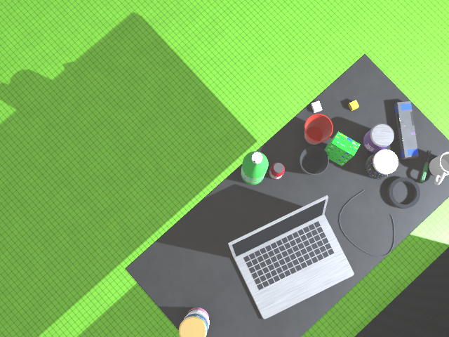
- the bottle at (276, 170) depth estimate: 1.95 meters
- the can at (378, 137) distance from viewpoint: 1.97 meters
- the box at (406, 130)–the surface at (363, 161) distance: 0.17 meters
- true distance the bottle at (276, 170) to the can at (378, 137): 0.33 meters
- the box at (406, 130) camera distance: 2.05 meters
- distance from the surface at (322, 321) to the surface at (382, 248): 0.93 meters
